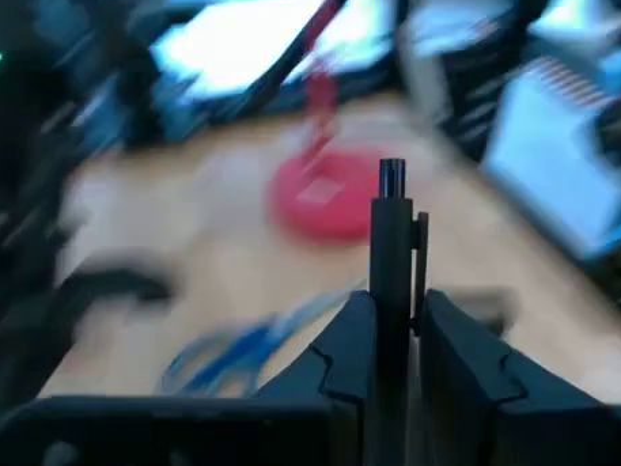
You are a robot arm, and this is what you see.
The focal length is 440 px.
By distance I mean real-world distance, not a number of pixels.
point-to-point distance the point at (29,239)–the point at (78,295): 4.3 cm
depth at the point at (536,6): 64.7 cm
the point at (29,239)-the point at (93,193) closer to camera: the point at (29,239)
camera-to-point at (228,285) distance: 42.4 cm
